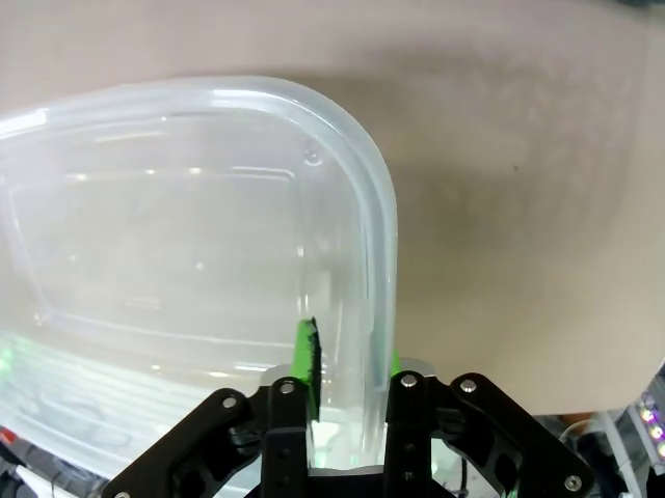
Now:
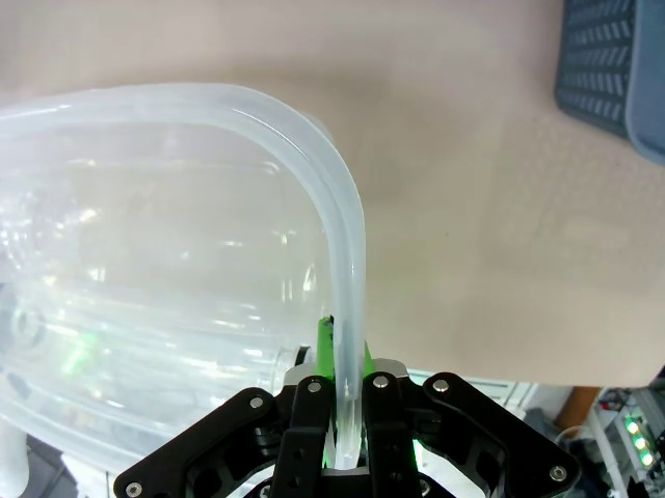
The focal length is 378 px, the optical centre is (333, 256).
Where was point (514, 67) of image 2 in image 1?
out of view
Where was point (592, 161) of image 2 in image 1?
out of view
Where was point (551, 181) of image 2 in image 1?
[298, 45]
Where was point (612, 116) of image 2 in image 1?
out of view
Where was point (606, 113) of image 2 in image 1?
out of view
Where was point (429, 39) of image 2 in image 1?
out of view
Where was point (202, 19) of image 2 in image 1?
out of view
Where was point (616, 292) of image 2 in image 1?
[530, 251]
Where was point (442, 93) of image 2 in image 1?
out of view
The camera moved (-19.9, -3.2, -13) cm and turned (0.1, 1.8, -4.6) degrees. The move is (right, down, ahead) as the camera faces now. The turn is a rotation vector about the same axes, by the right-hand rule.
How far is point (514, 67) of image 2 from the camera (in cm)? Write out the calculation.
In image 1: out of view, so can't triangulate
Depth by eye: about 24.5 cm
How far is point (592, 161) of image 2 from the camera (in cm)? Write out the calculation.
In image 1: out of view, so can't triangulate
Depth by eye: about 26.5 cm
